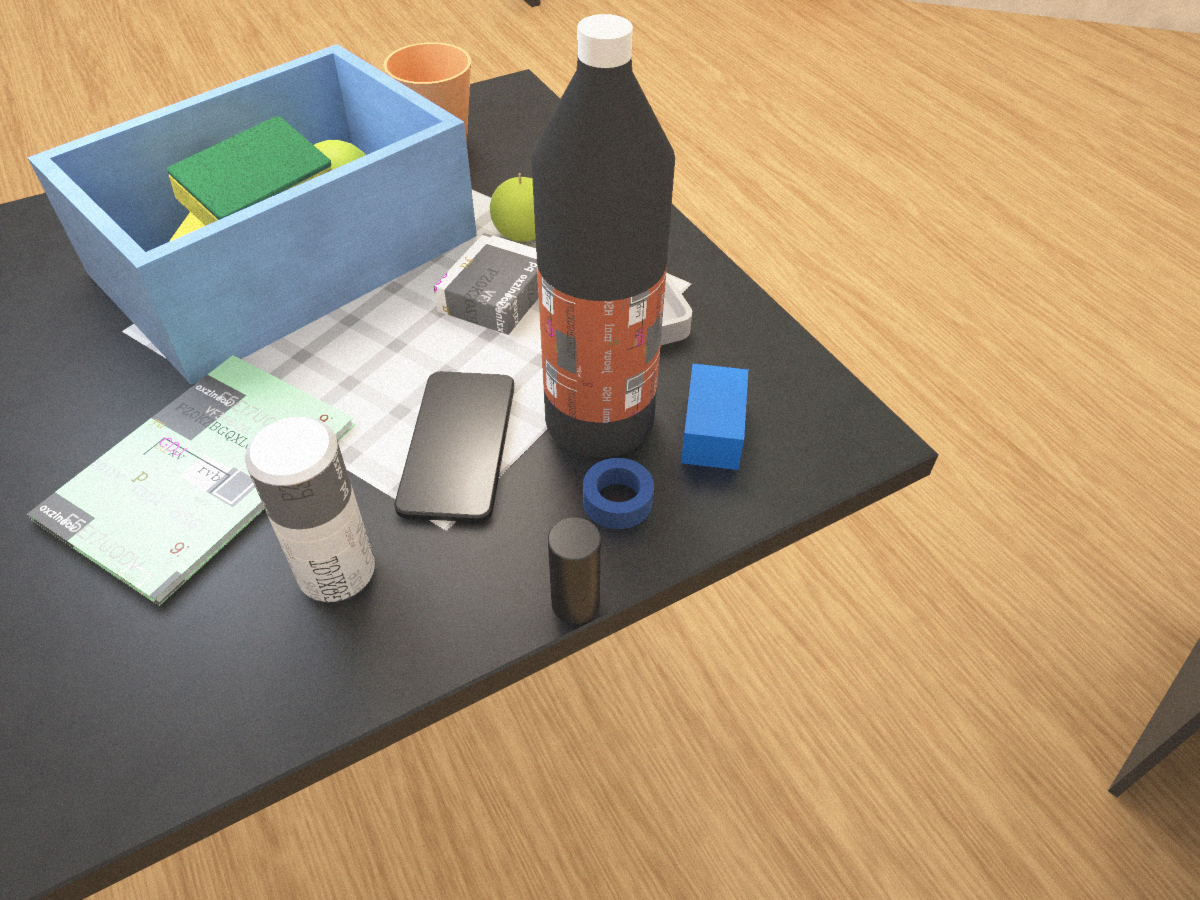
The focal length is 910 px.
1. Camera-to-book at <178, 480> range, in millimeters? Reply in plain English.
672mm, roughly.
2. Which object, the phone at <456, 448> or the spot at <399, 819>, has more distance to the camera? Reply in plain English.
That would be the spot at <399, 819>.
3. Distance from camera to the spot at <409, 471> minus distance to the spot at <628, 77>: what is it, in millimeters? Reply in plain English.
The spot at <409, 471> is 171mm farther back.
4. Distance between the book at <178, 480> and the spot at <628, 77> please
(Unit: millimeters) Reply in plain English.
It comes to 433mm.
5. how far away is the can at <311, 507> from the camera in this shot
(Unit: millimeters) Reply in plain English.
Approximately 537mm.
